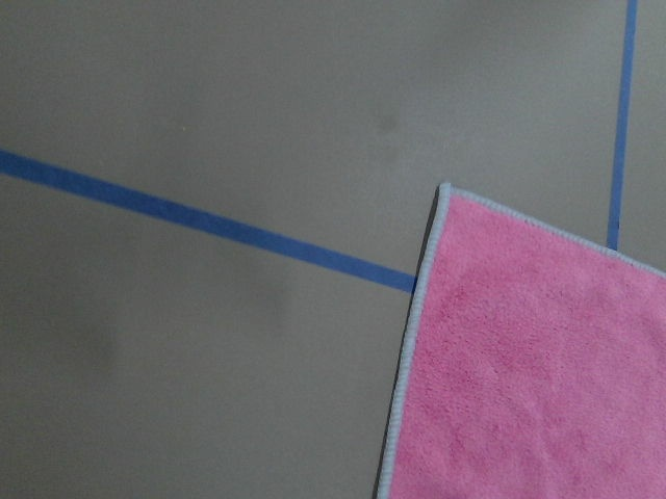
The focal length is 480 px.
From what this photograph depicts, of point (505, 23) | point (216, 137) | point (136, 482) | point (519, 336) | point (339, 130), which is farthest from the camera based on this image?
point (505, 23)

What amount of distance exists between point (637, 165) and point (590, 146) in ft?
0.147

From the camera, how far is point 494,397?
0.275m

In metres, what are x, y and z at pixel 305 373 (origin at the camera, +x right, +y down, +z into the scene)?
(-0.014, 0.061, 0.242)

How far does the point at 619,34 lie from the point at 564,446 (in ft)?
0.968

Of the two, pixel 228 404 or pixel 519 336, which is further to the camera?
pixel 519 336

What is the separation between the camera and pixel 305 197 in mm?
253

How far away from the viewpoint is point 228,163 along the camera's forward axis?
0.792 feet

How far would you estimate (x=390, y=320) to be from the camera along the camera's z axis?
0.262 metres

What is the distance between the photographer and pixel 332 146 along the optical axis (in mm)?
263

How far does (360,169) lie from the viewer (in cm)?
26.7

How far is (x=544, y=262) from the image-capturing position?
0.299m

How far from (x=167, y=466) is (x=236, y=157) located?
14.8 centimetres

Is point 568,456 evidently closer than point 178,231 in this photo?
No

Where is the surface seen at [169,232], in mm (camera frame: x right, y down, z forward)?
(-77, -9, 227)

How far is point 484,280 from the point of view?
0.926 ft

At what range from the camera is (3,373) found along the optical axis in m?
0.197

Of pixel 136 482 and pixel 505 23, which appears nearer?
pixel 136 482

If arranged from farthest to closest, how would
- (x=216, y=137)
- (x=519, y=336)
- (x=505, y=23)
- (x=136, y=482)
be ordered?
(x=505, y=23)
(x=519, y=336)
(x=216, y=137)
(x=136, y=482)

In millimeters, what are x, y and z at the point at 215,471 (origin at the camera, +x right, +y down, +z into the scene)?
(-54, 101, 221)

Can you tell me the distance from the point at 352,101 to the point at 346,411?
0.168m

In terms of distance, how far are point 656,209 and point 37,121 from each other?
387 mm

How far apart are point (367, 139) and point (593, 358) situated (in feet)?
0.645
